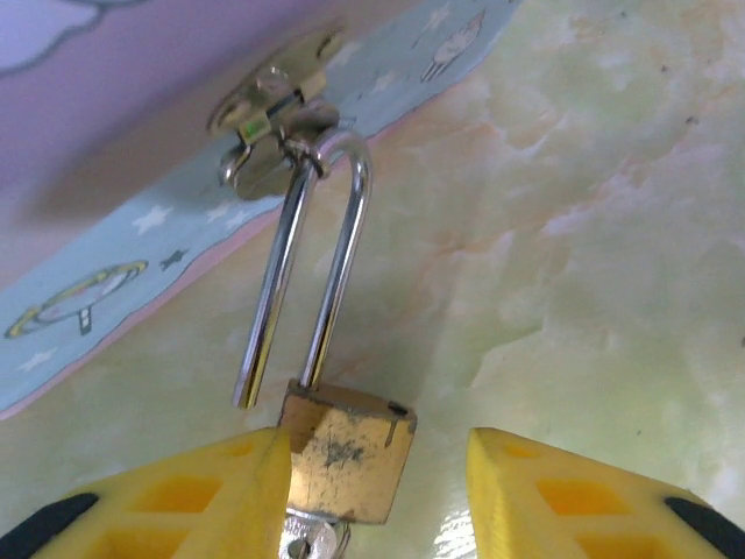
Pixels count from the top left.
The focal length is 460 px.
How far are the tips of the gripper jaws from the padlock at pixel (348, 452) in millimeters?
10
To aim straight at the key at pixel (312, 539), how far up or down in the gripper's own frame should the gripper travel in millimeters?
35 down
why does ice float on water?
ice is less dense than liquid water because water expands when it freezes.
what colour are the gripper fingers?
yellow
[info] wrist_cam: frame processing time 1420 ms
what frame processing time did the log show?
1420 ms
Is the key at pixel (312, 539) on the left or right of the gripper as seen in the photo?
left
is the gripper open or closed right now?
it's open
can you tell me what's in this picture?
an unlocked brass padlock hangs by its long shackle from a metal latch on a pastel box with stars and planets, above a marbled surface, with two gripper fingers at the bottom.
